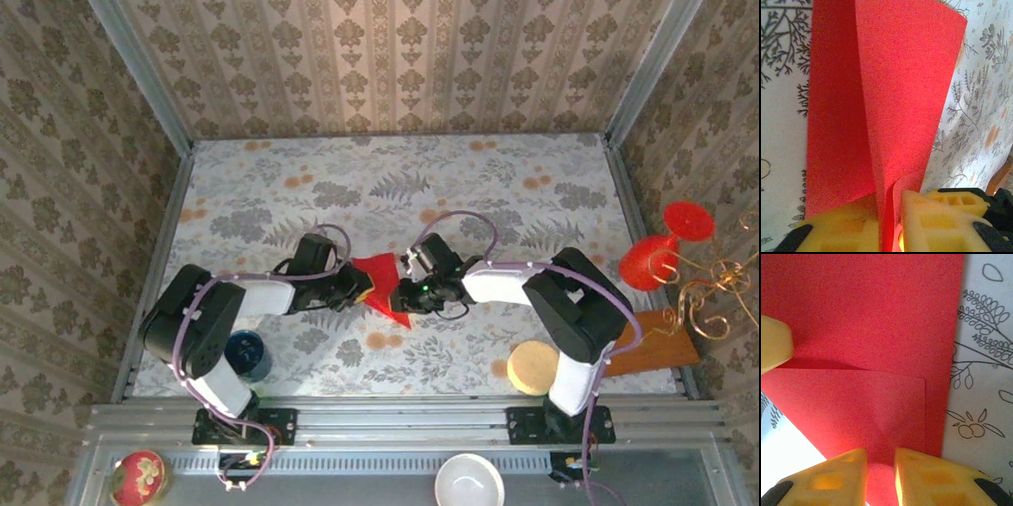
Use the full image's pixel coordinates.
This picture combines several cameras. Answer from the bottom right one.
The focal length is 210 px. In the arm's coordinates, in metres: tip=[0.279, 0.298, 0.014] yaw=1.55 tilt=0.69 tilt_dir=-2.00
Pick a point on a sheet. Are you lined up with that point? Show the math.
Sheet: at (853, 312)
Going straight down, the gripper lands at: (883, 457)
Gap right in the picture ~ -0.012 m
Gap up in the picture ~ 0.065 m
Picture right, in the arm's axes = (cos(yaw), sin(yaw)) = (cos(1.55), sin(1.55)) = (0.021, 1.000)
Picture up, in the arm's axes = (-sin(yaw), cos(yaw)) = (-1.000, 0.021)
Move = gap right * picture right + gap up * picture up = -0.012 * (0.021, 1.000) + 0.065 * (-1.000, 0.021) = (-0.065, -0.011) m
Target = tip + move = (0.279, 0.298) + (-0.065, -0.011) = (0.214, 0.287) m
Distance to move = sqrt((-0.065)**2 + (-0.011)**2) = 0.066 m
Lined up (within 0.02 m)? 0.066 >= 0.02, so no
